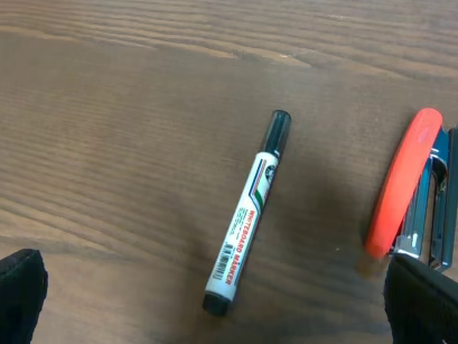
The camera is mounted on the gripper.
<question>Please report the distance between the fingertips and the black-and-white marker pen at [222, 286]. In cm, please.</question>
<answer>10.4 cm</answer>
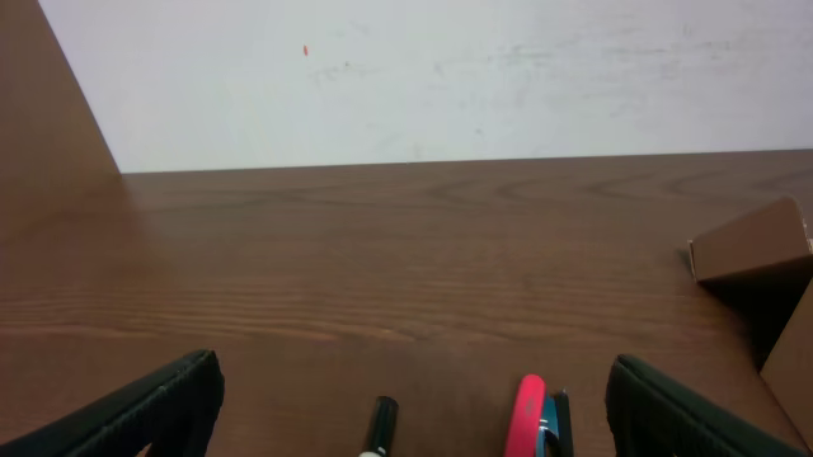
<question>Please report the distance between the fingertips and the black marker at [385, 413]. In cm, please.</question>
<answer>18.1 cm</answer>
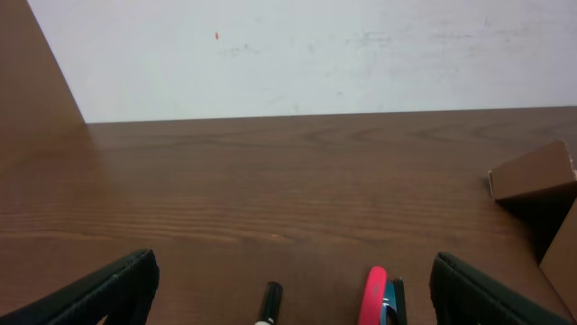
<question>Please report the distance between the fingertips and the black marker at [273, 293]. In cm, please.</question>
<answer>18.1 cm</answer>
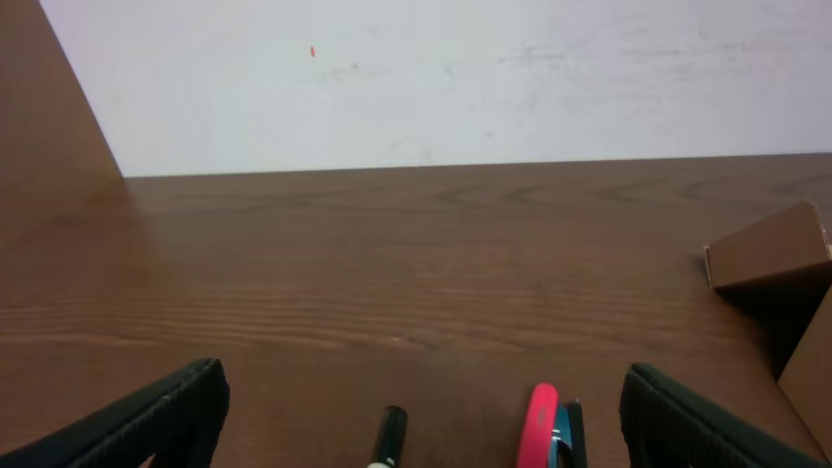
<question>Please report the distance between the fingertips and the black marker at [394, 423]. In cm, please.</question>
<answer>18.2 cm</answer>
